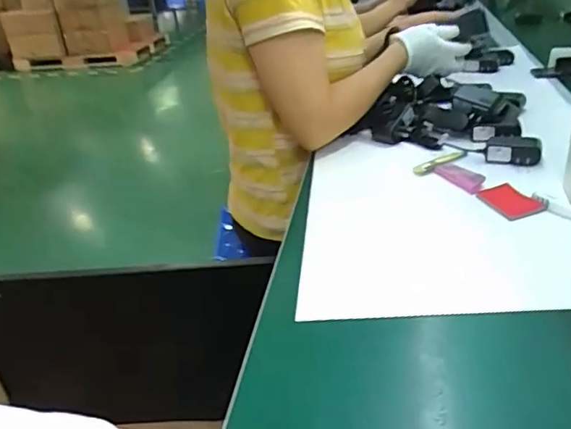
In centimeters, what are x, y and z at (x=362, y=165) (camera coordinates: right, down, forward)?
(12.3, -7.8, 85.2)

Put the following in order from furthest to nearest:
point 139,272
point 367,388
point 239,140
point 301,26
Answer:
point 239,140, point 139,272, point 301,26, point 367,388

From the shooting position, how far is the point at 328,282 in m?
1.044

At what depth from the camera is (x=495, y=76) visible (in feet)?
3.588

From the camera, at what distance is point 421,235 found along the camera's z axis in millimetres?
937

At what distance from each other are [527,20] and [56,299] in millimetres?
1527

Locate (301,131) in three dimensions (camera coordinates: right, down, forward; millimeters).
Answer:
(28, -142, 928)

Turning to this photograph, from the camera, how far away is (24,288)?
31.95 inches

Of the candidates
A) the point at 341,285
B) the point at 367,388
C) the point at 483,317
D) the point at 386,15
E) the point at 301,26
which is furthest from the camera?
the point at 386,15

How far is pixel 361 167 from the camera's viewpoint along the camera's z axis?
0.854 metres

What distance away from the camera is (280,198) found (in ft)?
2.873

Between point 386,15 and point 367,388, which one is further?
point 386,15

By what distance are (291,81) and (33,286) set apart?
478 millimetres

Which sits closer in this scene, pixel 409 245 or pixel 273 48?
pixel 273 48

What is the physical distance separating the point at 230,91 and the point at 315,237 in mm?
328

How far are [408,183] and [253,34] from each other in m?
0.344

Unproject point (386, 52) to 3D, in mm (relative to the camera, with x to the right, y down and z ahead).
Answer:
(160, -255, 844)

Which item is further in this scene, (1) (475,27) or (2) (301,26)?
(1) (475,27)

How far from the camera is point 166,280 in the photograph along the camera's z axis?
79.4cm

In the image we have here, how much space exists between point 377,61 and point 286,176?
0.231 m

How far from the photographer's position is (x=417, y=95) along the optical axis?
2.895ft

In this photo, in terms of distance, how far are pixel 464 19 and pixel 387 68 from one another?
0.581 feet

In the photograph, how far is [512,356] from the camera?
48.7 cm
